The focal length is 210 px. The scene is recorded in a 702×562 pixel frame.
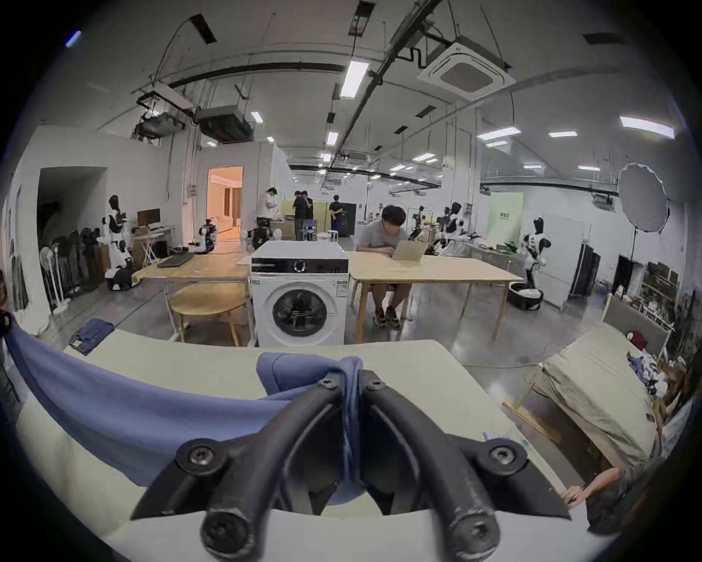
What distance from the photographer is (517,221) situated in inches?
133.21

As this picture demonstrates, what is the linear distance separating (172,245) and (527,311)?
26.628 feet

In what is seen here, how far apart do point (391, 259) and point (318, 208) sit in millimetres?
5583

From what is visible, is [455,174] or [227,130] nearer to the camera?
[227,130]

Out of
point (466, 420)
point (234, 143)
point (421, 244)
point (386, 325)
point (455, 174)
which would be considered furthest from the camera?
point (455, 174)

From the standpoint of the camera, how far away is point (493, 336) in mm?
1908

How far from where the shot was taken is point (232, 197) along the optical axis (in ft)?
17.441

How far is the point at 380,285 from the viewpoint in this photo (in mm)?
1917

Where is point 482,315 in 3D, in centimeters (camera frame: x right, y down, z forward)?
(180.4, 47.4, 247.7)

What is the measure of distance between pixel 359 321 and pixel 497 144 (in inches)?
365.87

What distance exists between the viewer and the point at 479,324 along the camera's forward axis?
7.344 ft

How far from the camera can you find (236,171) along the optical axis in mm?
4887

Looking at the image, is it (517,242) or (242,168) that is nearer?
(517,242)

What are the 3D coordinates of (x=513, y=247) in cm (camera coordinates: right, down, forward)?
(269.8, -55.1, 274.3)

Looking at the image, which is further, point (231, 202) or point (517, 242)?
point (231, 202)

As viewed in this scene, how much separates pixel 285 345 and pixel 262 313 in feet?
0.854

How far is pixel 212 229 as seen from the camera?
9.341 feet

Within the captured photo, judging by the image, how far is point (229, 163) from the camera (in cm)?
461.8

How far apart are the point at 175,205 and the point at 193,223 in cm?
84.4

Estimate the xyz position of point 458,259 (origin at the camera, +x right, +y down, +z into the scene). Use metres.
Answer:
(1.193, -0.238, 2.103)

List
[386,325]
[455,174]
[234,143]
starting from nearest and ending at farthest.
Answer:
1. [386,325]
2. [234,143]
3. [455,174]

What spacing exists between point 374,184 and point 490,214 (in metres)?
4.510

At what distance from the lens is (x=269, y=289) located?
1163 millimetres
